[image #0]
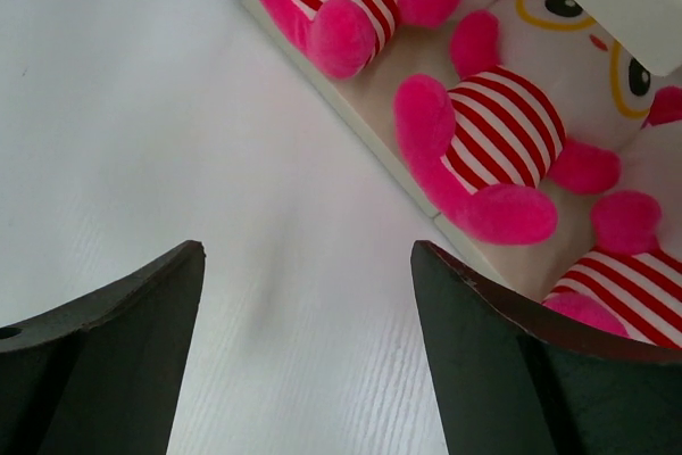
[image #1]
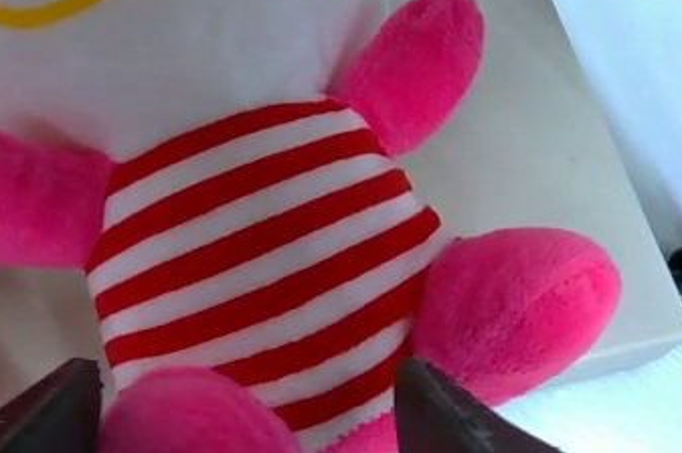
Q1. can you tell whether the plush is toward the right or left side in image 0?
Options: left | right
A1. right

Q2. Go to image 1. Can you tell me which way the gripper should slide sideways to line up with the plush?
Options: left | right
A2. left

